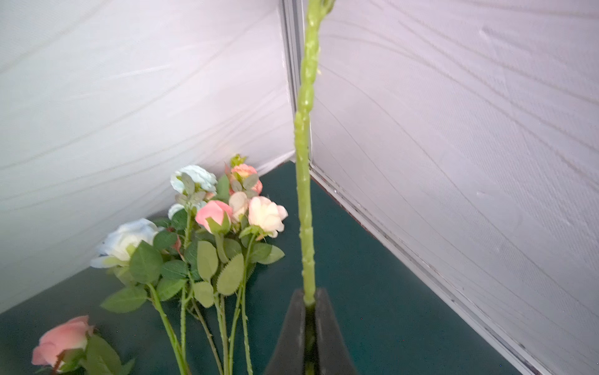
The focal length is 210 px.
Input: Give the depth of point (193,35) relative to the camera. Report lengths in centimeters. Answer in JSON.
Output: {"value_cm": 34.5}
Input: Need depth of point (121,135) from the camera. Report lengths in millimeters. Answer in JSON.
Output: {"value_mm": 351}
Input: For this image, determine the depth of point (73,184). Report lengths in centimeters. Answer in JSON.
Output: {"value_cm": 33.7}
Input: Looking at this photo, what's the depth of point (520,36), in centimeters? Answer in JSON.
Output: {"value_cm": 18.3}
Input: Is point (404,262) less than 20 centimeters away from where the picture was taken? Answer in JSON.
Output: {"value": false}
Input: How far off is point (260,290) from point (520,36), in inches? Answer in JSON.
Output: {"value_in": 16.5}
